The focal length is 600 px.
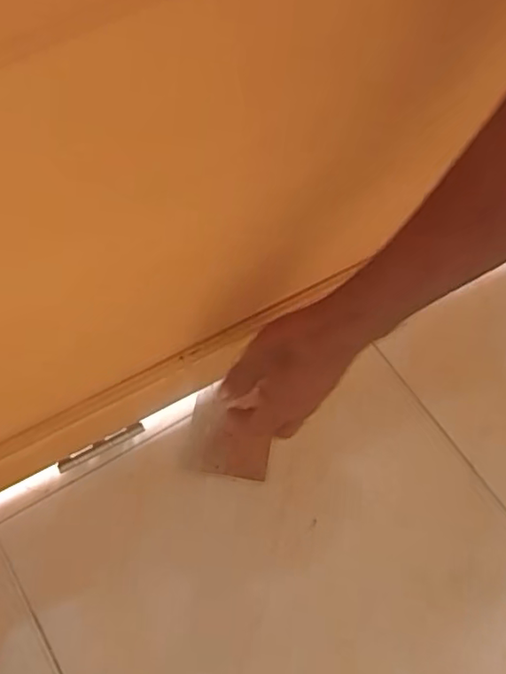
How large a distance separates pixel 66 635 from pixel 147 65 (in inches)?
21.37

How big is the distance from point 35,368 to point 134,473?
0.228m

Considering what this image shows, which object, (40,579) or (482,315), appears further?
(482,315)

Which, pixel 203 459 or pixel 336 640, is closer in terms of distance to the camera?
pixel 336 640

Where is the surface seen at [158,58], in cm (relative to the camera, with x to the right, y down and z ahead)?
(-4.7, -13.4, 30.7)

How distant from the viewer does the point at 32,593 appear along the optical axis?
602 millimetres

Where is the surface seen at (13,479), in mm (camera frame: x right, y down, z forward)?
(-261, 156, 621)

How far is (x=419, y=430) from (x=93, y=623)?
1.404ft

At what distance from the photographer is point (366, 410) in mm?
713

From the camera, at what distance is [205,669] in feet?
1.894

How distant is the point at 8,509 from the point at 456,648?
507 millimetres

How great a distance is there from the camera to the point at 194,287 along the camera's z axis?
0.508 metres

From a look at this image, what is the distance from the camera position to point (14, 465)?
591 millimetres

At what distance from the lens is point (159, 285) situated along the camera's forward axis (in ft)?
1.577

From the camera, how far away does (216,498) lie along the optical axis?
25.66 inches

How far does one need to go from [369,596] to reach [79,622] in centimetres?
31.2

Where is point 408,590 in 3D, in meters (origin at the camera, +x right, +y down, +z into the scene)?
(0.169, 0.275, 0.629)

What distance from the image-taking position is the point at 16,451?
56.8 centimetres

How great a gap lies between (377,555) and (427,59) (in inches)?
18.81

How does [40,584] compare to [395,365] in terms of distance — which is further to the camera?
[395,365]

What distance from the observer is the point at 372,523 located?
66.4cm
